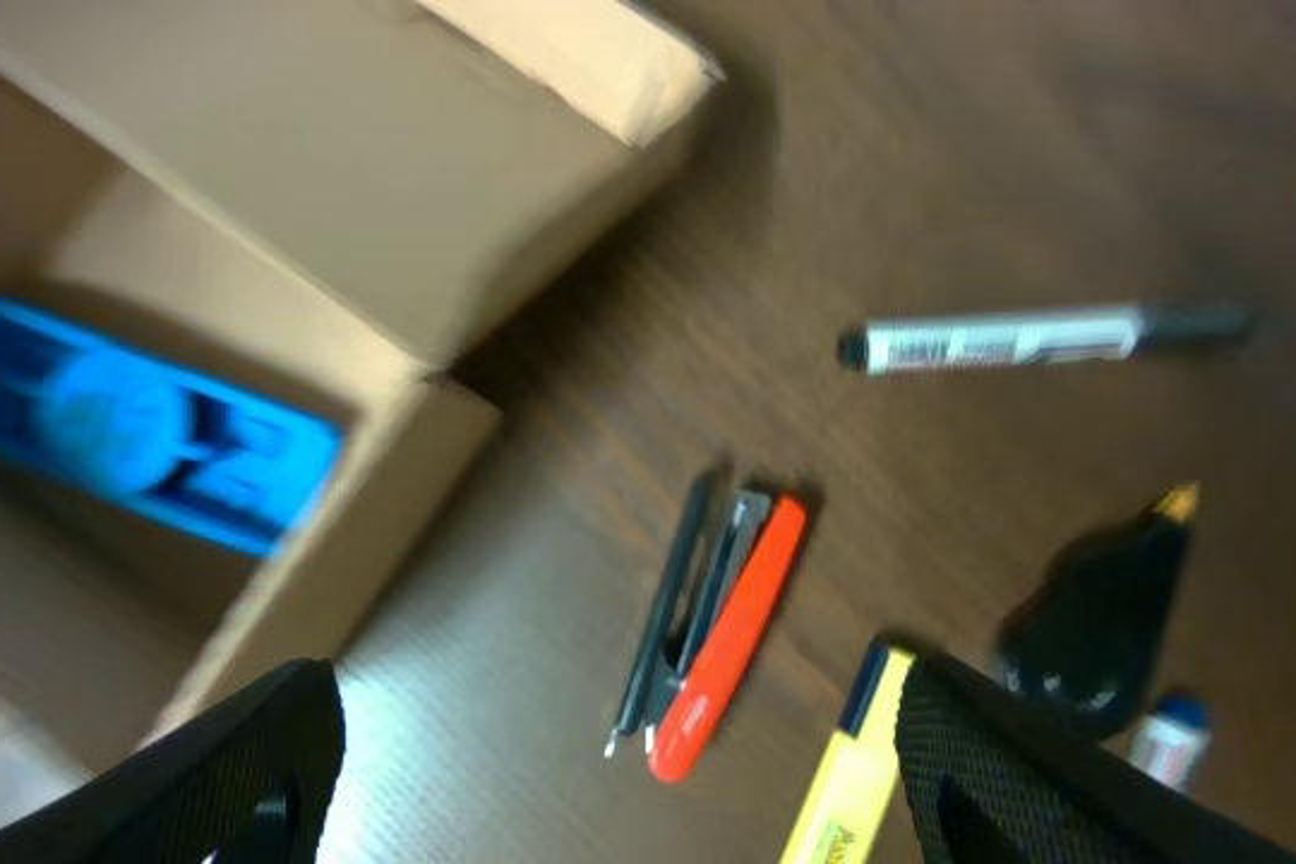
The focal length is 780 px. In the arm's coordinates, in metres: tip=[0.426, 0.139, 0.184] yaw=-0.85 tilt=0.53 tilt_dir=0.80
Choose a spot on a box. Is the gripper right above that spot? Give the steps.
Box: at (274, 183)
Where the gripper would land: (637, 576)
Gap right in the image: about -0.098 m
Gap up in the image: about 0.113 m
Image right, in the arm's axes = (cos(yaw), sin(yaw)) = (cos(-0.85), sin(-0.85)) = (0.660, -0.751)
Image up, in the arm's axes = (-sin(yaw), cos(yaw)) = (0.751, 0.660)
Move = gap right * image right + gap up * image up = -0.098 * (0.660, -0.751) + 0.113 * (0.751, 0.660) = (0.020, 0.148) m
Goal = tip + move = (0.426, 0.139) + (0.020, 0.148) = (0.446, 0.287) m
Distance to move = sqrt(0.020^2 + 0.148^2) = 0.149 m
Lined up (within 0.02 m)? 0.149 >= 0.02, so no
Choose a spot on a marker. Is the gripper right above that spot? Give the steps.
Marker: at (1107, 332)
Where the gripper would land: (637, 576)
Gap right in the image: about 0.164 m
Gap up in the image: about 0.089 m
Image right, in the arm's axes = (cos(yaw), sin(yaw)) = (cos(-0.85), sin(-0.85)) = (0.660, -0.751)
Image up, in the arm's axes = (-sin(yaw), cos(yaw)) = (0.751, 0.660)
Move = gap right * image right + gap up * image up = 0.164 * (0.660, -0.751) + 0.089 * (0.751, 0.660) = (0.175, -0.064) m
Goal = tip + move = (0.426, 0.139) + (0.175, -0.064) = (0.601, 0.075) m
Distance to move = sqrt(0.175^2 + (-0.064)^2) = 0.186 m
Lined up (within 0.02 m)? 0.186 >= 0.02, so no
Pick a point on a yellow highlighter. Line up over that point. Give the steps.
Yellow highlighter: at (841, 812)
Where the gripper would land: (637, 576)
Gap right in the image: about 0.071 m
Gap up in the image: about -0.078 m
Image right, in the arm's axes = (cos(yaw), sin(yaw)) = (cos(-0.85), sin(-0.85)) = (0.660, -0.751)
Image up, in the arm's axes = (-sin(yaw), cos(yaw)) = (0.751, 0.660)
Move = gap right * image right + gap up * image up = 0.071 * (0.660, -0.751) + (-0.078) * (0.751, 0.660) = (-0.012, -0.105) m
Goal = tip + move = (0.426, 0.139) + (-0.012, -0.105) = (0.414, 0.034) m
Distance to move = sqrt((-0.012)^2 + (-0.105)^2) = 0.106 m
Lined up before moving (within 0.02 m)? 0.106 >= 0.02, so no
